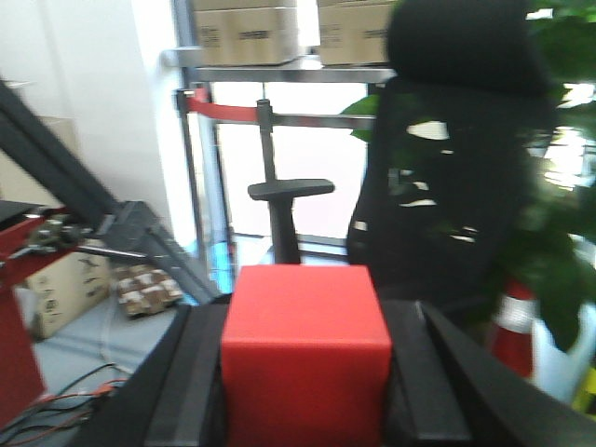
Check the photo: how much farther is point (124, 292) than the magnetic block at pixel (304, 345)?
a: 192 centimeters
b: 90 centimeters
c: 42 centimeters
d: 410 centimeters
a: 192 centimeters
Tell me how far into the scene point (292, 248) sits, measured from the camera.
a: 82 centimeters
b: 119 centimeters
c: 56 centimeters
b: 119 centimeters
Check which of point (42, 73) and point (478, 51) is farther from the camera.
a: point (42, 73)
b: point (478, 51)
a: point (42, 73)
